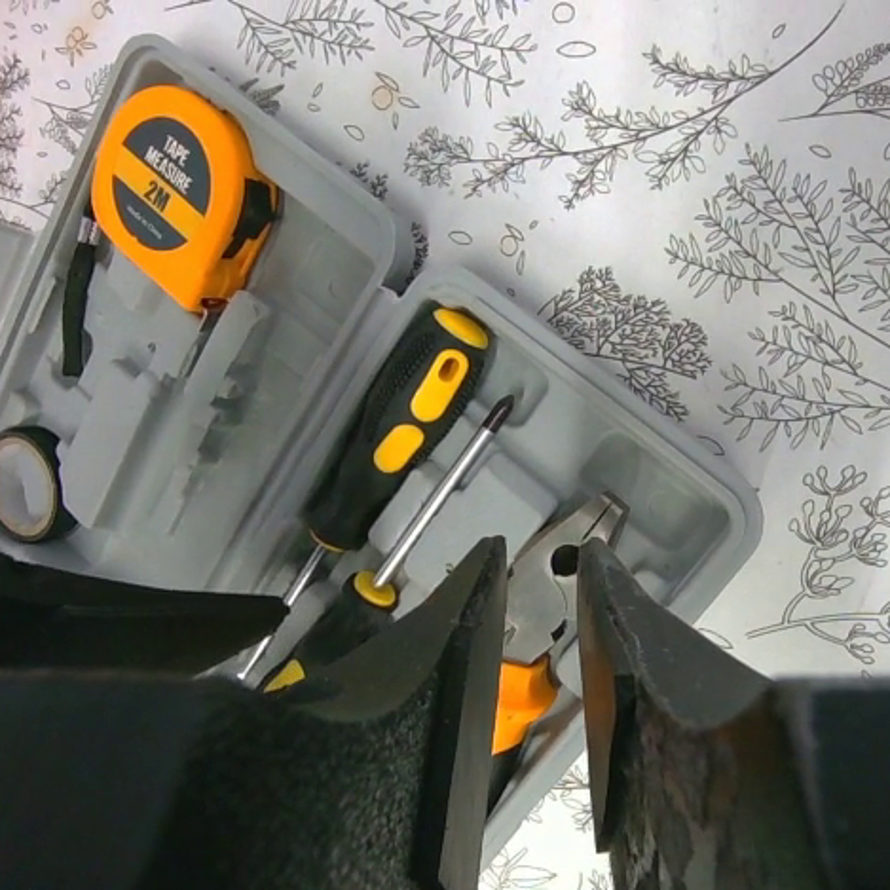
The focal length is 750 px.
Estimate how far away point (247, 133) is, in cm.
22.8
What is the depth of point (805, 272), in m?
0.199
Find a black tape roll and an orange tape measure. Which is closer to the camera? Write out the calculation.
Black tape roll: at (21, 484), depth ≈ 29.3 cm
Orange tape measure: at (177, 171), depth ≈ 22.9 cm
Compare the depths: 22.9 < 29.3
Closer to the camera: orange tape measure
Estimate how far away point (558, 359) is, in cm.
21.5
